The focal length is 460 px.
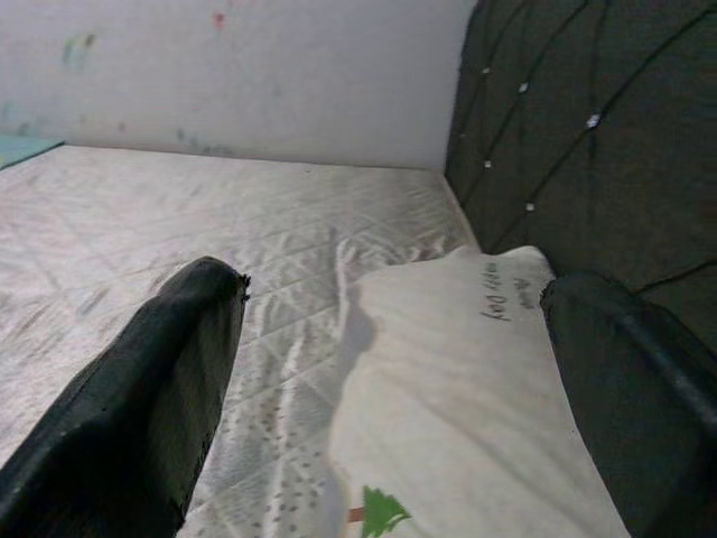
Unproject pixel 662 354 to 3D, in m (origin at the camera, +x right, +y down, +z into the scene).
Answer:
(0.045, 0.013, 0.068)

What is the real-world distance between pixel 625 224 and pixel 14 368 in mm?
803

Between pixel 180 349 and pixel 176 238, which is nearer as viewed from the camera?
pixel 180 349

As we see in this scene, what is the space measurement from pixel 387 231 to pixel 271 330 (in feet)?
1.416

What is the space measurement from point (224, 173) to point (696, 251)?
3.814 ft

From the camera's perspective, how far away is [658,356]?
0.223 ft

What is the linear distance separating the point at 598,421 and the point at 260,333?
67.0 cm

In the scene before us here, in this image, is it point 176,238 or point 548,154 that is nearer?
point 548,154

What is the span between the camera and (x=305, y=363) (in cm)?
67.3

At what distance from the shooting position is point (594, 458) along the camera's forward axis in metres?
0.086

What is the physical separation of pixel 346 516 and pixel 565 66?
0.664 metres

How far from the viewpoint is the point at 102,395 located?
58 millimetres

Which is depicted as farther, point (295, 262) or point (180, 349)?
point (295, 262)

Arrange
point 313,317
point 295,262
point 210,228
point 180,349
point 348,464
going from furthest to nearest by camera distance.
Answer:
point 210,228 → point 295,262 → point 313,317 → point 348,464 → point 180,349

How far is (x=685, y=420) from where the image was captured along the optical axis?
0.205ft

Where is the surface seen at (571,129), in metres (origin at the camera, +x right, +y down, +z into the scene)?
(0.302, -0.196, 0.643)

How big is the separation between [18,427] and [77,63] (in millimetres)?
1205

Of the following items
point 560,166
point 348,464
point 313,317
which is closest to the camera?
point 348,464

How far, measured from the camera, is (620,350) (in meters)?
0.076

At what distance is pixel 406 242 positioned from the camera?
40.14 inches

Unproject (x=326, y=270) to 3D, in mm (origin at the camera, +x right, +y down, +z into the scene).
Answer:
(-65, 8, 896)

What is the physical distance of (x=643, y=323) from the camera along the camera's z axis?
0.074 m

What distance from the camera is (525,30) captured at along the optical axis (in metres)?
0.828
